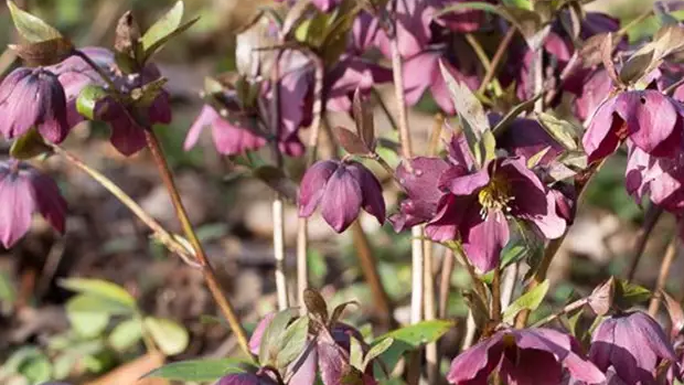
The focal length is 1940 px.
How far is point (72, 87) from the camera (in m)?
0.763
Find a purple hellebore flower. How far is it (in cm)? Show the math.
Position in the image: (520, 364)
Edge pixels: (448, 373), (597, 367)
Span in pixels = √((597 - 448)² + (373 - 367)²) = 149 px
True span ≈ 5.3 cm
Distance from the camera = focal length × true span / span in pixels = 1940 × 5.3 / 149 = 69.0 cm
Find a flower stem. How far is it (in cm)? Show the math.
Position in the image: (195, 244)
Edge pixels: (145, 131), (248, 354)
Span in pixels = √((248 - 145)² + (354 - 131)²) = 246 px
True span ≈ 9.9 cm
Distance from the camera = focal length × true span / span in pixels = 1940 × 9.9 / 246 = 78.1 cm
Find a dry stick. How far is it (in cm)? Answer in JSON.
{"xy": [417, 232], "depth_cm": 86.6}
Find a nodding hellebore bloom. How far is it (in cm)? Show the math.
Position in the image: (478, 201)
Edge pixels: (405, 192), (570, 214)
Span in pixels = √((570 - 405)² + (214 - 192)²) = 166 px
True span ≈ 6.0 cm
Distance from the camera = focal length × true span / span in pixels = 1940 × 6.0 / 166 = 70.1 cm
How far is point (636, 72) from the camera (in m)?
0.708
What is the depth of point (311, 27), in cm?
78.3
